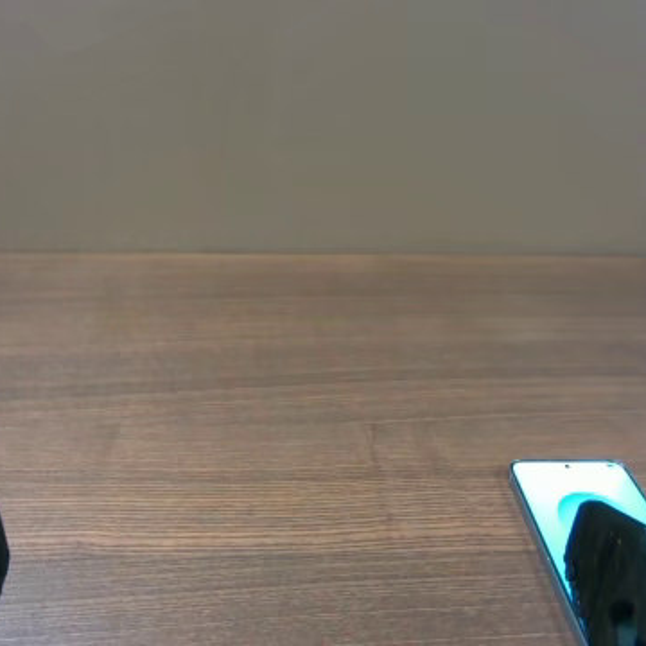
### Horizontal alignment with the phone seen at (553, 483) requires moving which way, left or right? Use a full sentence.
Relative to my fingers, the phone seen at (553, 483) is on my right.

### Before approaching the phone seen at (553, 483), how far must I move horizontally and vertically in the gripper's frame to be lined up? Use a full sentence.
Aligning the claw with the phone seen at (553, 483) in the gripper's own frame takes 15.2 centimeters right and 16.1 centimeters down.

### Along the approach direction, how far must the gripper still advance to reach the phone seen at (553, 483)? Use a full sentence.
Projected onto the approach axis, the distance from the fingertips to the phone seen at (553, 483) comes to 19.3 centimeters.

